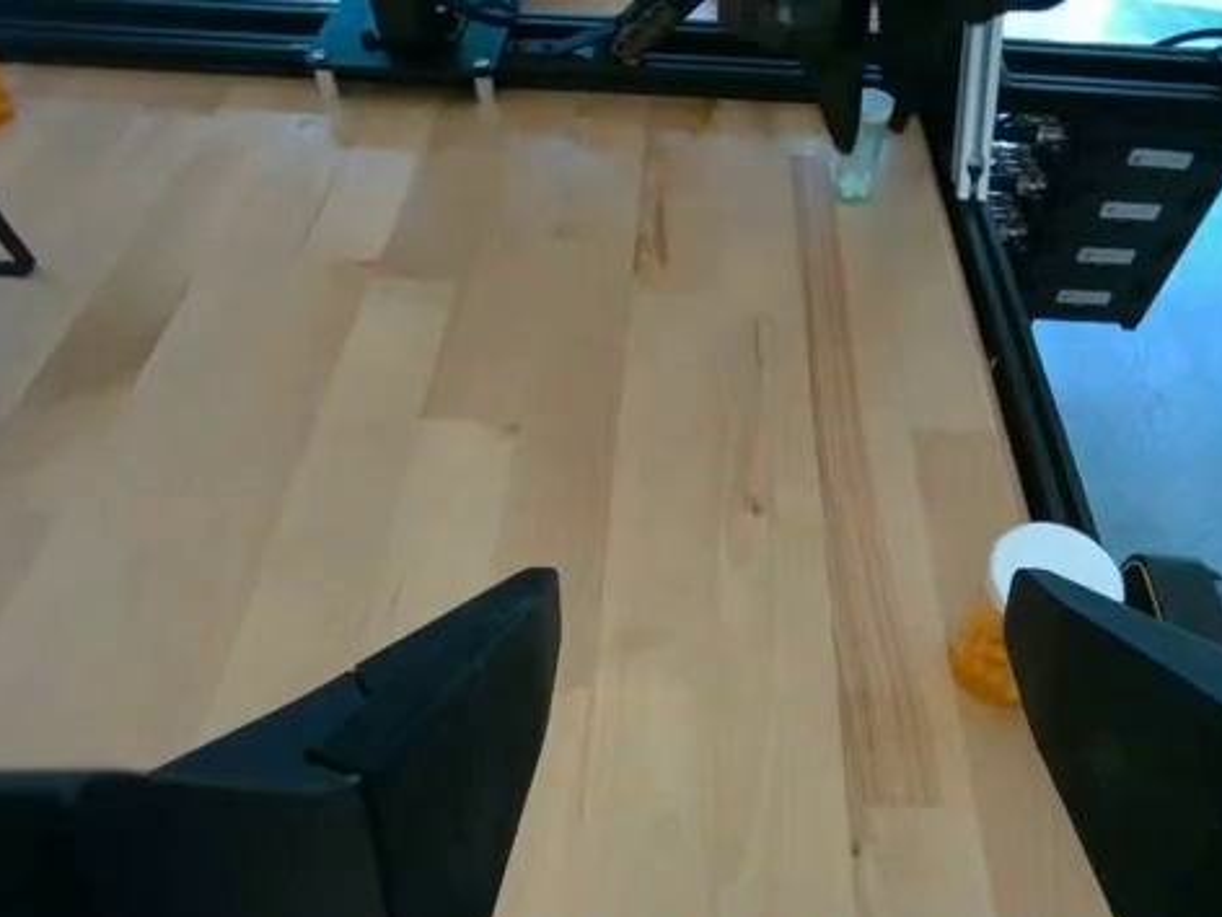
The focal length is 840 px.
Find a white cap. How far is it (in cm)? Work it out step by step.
Position in the image: (1044, 545)
Endpoints: (989, 567), (1113, 559)
Span in the image = √((1113 − 989)² + (567 − 559)²) = 124 px
Actual span ≈ 4.5 cm
Depth = focal length × actual span ÷ span in the image = 840 × 4.5 ÷ 124 = 30.5 cm
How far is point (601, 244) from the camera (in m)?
0.49
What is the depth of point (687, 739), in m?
0.31
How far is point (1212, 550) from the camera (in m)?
1.33
